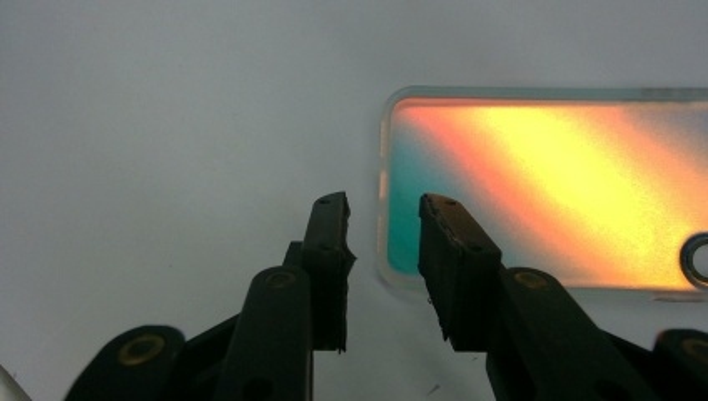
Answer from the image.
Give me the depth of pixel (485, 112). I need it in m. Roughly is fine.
0.14

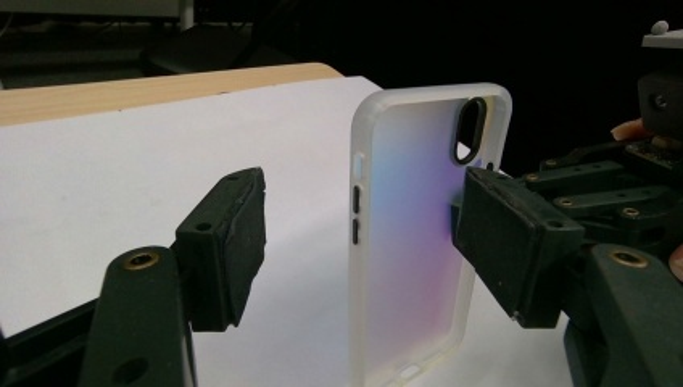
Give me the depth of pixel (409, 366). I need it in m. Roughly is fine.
0.19

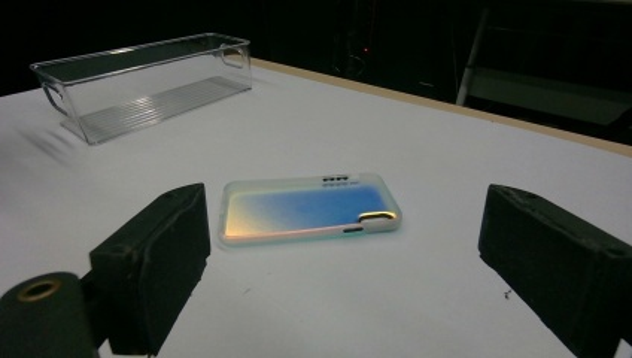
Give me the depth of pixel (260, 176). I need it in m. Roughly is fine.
0.32

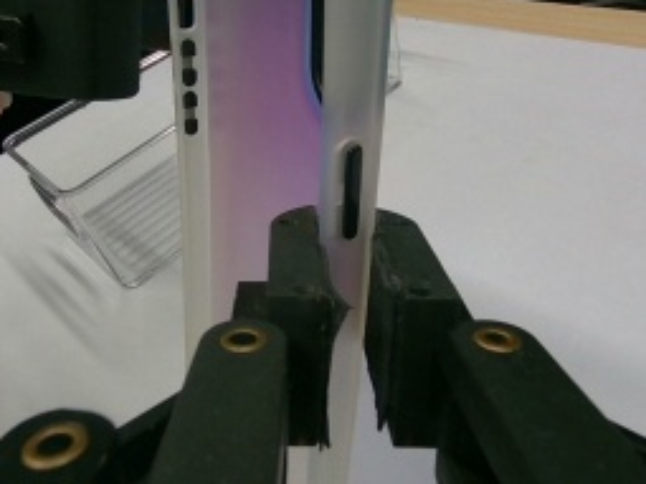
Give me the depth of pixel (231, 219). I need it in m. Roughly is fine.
0.13

